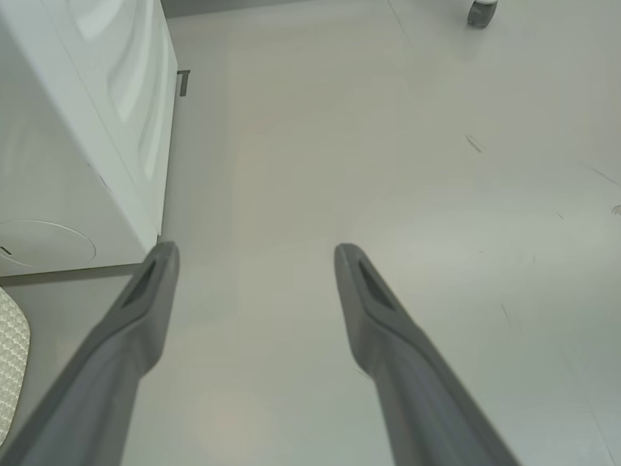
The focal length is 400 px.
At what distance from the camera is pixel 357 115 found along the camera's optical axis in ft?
2.096

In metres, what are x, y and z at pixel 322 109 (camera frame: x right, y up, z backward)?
(0.018, 0.198, -0.646)

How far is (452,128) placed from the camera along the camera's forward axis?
62.4 centimetres

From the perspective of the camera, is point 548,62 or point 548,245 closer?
point 548,245

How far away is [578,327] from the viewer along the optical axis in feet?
1.486

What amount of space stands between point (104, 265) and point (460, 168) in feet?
1.571

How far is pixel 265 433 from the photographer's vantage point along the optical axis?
0.379 meters

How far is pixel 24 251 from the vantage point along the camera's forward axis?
1.265 ft

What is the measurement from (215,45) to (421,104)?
41.1 cm

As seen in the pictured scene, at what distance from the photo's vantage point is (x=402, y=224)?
52.2 cm

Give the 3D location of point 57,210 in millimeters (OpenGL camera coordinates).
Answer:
(-239, 21, -342)

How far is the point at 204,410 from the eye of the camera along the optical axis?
38.6 centimetres

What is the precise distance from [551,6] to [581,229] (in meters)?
0.556

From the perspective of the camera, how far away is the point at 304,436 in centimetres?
38.0

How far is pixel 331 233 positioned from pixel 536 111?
0.384m

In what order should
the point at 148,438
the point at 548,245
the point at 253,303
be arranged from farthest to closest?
the point at 548,245 > the point at 253,303 > the point at 148,438

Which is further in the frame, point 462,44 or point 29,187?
point 462,44

